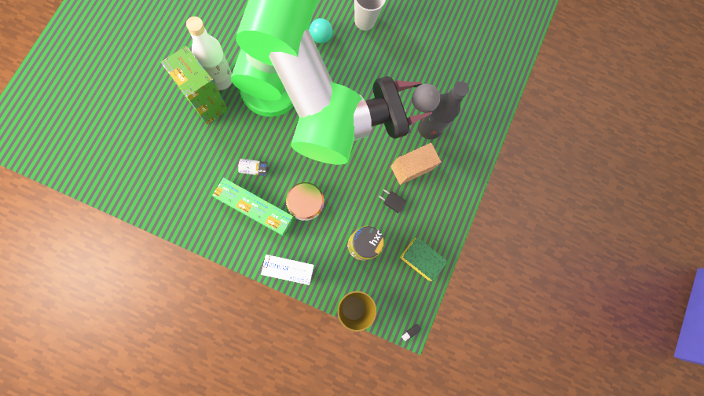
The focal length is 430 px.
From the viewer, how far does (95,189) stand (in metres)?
0.96

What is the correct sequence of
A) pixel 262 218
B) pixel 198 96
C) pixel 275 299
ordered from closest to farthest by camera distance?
pixel 198 96
pixel 262 218
pixel 275 299

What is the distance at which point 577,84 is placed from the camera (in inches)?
83.38

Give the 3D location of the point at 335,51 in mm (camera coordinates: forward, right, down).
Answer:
(1074, -40, -365)

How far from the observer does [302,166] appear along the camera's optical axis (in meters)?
1.02

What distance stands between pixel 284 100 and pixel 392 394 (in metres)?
1.35

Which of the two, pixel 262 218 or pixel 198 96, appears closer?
pixel 198 96

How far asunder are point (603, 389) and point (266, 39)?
202.2 cm

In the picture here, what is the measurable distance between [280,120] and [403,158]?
0.31 m

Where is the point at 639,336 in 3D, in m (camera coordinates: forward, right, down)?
(1.929, 1.285, 0.621)

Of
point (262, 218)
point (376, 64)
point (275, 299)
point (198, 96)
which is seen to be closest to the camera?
point (198, 96)

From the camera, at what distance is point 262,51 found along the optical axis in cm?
73.5

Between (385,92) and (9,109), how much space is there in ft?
2.81

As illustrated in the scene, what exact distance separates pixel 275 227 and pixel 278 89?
0.29 meters

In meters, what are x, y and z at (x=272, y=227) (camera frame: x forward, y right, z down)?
(0.950, -0.176, 0.065)

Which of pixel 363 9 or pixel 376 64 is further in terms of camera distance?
pixel 376 64

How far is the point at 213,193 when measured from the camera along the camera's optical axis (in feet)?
3.12

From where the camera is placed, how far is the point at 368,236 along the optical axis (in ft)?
2.93

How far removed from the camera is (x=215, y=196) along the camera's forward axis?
951mm

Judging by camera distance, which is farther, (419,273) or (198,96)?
(419,273)

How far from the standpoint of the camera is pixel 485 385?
6.015 ft

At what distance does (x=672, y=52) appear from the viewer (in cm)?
219.9

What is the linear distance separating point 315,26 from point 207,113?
0.33 metres
